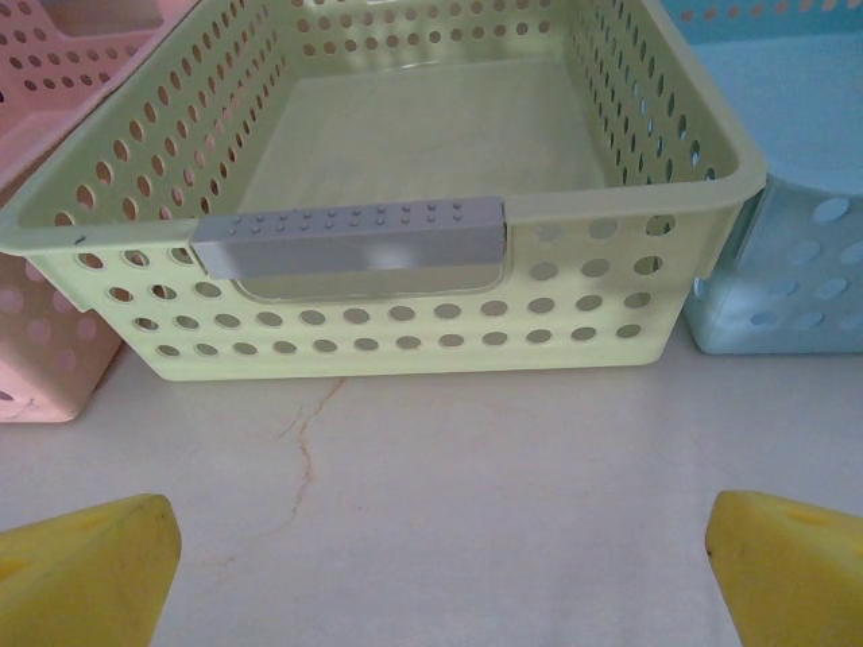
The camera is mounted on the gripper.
Input: With x growing to the right, is centre_x minus the pink basket seen at (68, 50)'s x greater than zero?
Output: yes
Input: Pulling the pink basket seen at (68, 50) toward the side edge of the photo it's farthest from: right or left?
Output: right
